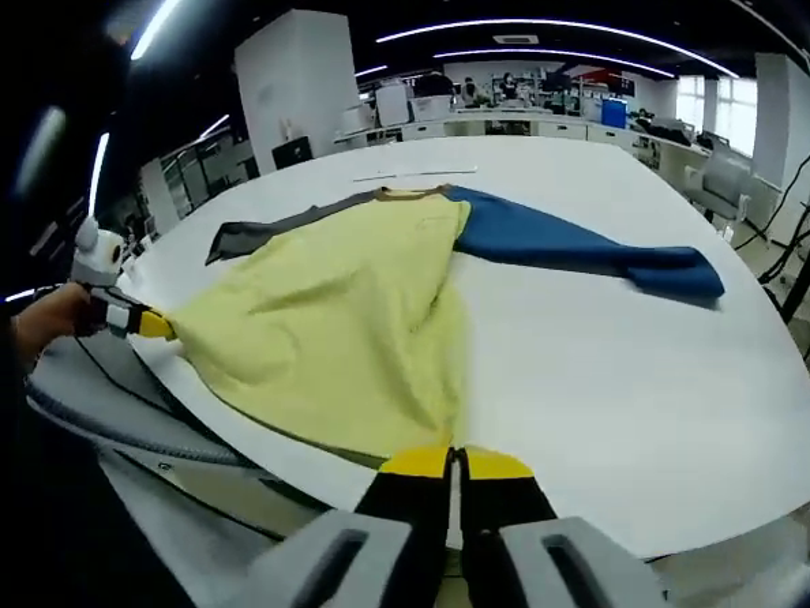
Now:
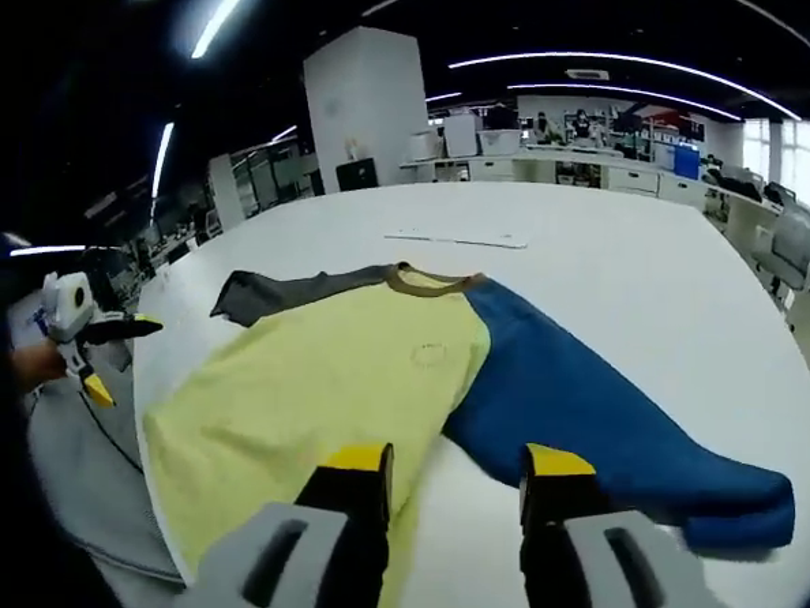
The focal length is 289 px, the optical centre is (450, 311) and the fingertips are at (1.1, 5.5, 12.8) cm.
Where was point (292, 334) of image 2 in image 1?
[307, 238]
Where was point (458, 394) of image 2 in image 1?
[457, 233]
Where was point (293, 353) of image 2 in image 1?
[316, 245]
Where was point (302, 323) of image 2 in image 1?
[311, 233]
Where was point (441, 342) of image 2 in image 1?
[435, 216]
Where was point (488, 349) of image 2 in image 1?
[471, 210]
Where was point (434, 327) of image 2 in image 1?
[426, 211]
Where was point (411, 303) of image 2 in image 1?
[402, 204]
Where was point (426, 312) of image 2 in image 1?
[416, 206]
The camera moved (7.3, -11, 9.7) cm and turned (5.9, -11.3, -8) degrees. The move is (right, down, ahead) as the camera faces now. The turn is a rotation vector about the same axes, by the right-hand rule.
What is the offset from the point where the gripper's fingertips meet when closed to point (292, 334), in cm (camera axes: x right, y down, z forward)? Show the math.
In image 1: (307, 238)
Lens distortion: large, but it mostly cancels out here
With the camera's turn undone = (307, 238) rotated by (-5.9, 11.3, 8) degrees = (383, 259)
Shift in x = 383 − 292 = 91 px
Pixels from centre = 383 − 450 = -67 px
Depth = (focal length × move right − pixels from centre × move ahead) / shift = (289 × 7.3 − (-67) × 9.7) / 91 = (2109.7 − (-649.9)) / 91 = 2759.6 / 91 = 30.3 cm
Right of the camera ≈ -18.7 cm
Down from the camera ≈ 2.7 cm
Offset = (right, down, depth) − fingertips = (-18.7, 2.7, 30.3) − (1.1, 5.5, 12.8) = (-19.8, -2.8, 17.5) cm
Would closing now pinch that exact spot? no
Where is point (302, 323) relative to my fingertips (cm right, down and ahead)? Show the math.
In image 1: (311, 233)
Lens distortion: large, but it mostly cancels out here
With the camera's turn undone = (311, 233) rotated by (-5.9, 11.3, 8) degrees = (387, 255)
Shift in x = 387 − 302 = 85 px
Pixels from centre = 387 − 450 = -63 px
Depth = (focal length × move right − pixels from centre × move ahead) / shift = (289 × 7.3 − (-63) × 9.7) / 85 = (2109.7 − (-611.1)) / 85 = 2720.8 / 85 = 32.0 cm
Right of the camera ≈ -18.2 cm
Down from the camera ≈ 1.5 cm
Offset = (right, down, depth) − fingertips = (-18.2, 1.5, 32.0) − (1.1, 5.5, 12.8) = (-19.3, -4.0, 19.2) cm
Would closing now pinch that exact spot? no
